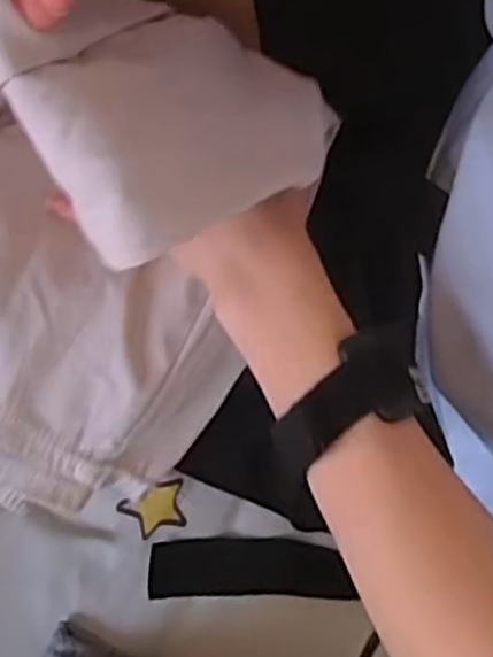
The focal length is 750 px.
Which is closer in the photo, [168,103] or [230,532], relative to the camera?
[168,103]

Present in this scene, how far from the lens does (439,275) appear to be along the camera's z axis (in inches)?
13.94

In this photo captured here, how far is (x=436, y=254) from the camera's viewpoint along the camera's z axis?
359 millimetres

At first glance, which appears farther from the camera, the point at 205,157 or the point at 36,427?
the point at 36,427

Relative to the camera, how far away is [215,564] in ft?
1.579

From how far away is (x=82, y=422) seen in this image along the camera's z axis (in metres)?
0.374

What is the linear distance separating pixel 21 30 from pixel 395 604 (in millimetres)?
234

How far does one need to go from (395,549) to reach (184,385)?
0.141 meters

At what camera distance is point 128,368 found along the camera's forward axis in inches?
14.53

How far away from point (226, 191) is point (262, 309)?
6.8 cm

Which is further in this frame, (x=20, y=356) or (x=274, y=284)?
(x=20, y=356)

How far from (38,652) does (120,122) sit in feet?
1.182

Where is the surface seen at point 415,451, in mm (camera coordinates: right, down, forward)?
(60, 43, 287)

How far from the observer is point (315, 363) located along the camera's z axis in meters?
0.296

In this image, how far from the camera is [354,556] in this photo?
289 mm

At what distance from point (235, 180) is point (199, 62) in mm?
62

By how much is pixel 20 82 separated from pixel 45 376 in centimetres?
17.7

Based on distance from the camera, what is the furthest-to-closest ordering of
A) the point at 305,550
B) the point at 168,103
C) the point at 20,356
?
1. the point at 305,550
2. the point at 20,356
3. the point at 168,103

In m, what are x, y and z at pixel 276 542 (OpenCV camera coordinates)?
(0.017, 0.128, 0.488)

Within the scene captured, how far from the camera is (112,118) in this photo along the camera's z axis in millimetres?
232

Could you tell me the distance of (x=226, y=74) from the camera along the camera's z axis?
298mm

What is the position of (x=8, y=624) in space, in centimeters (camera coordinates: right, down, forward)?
(-14.4, 17.4, 47.4)

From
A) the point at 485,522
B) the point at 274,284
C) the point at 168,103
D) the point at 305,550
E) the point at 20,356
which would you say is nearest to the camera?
the point at 168,103
